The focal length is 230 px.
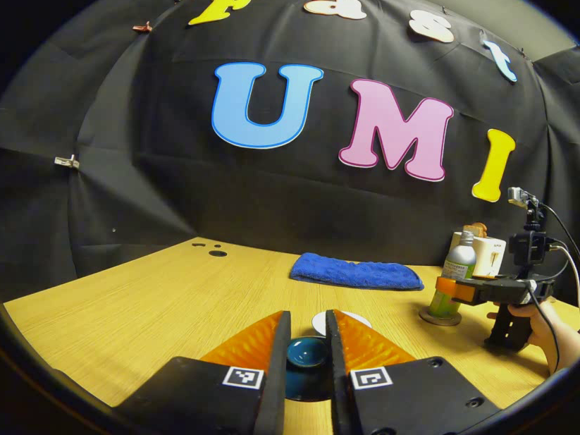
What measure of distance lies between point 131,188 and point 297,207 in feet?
1.865

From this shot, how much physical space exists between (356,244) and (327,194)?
0.217m

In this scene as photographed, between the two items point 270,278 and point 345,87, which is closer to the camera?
point 270,278

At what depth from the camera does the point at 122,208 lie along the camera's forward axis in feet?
1.991

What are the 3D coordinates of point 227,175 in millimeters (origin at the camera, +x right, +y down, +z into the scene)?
(-198, -147, 686)

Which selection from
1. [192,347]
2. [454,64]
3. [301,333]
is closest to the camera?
[192,347]

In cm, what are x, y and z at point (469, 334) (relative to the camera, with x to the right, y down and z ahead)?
(31.5, 25.2, 26.3)

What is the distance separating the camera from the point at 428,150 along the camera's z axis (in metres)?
0.617

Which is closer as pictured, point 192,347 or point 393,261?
point 192,347

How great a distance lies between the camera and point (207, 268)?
538 millimetres

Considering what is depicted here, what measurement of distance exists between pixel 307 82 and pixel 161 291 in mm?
721

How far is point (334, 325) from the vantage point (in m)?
0.119

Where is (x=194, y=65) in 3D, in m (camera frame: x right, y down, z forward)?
(-0.347, -0.579, 0.562)

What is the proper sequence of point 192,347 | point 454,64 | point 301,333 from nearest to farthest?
1. point 192,347
2. point 301,333
3. point 454,64

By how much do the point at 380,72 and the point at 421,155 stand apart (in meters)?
0.349

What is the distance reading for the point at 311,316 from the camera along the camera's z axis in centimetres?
37.0

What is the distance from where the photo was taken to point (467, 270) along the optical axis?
313 mm

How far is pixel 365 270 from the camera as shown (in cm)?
61.0

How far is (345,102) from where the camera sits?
0.604 metres

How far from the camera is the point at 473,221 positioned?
2.181ft

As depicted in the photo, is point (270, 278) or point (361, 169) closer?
point (270, 278)

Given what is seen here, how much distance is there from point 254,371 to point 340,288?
1.626 ft

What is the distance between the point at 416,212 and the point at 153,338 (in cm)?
79.1
